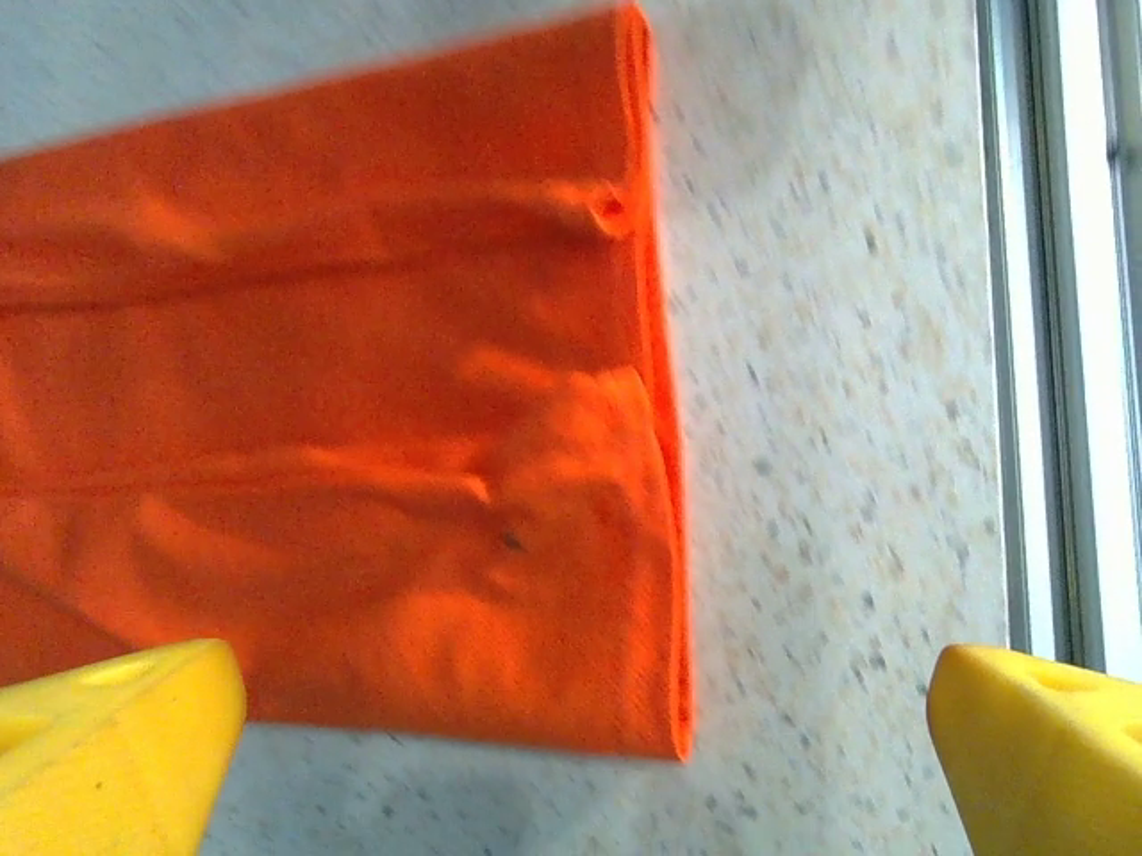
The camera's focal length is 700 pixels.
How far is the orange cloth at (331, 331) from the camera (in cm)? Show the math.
True size ≈ 24.8 cm
Edge pixels: (322, 84), (347, 725)
Size in the image = √((347 - 322)² + (725 - 84)²) = 641 px
Depth = focal length · true size / size in the image = 700 · 24.8 / 641 = 27.1 cm
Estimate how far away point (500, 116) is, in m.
0.243
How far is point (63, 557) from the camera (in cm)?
28.8
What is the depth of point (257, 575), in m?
0.261
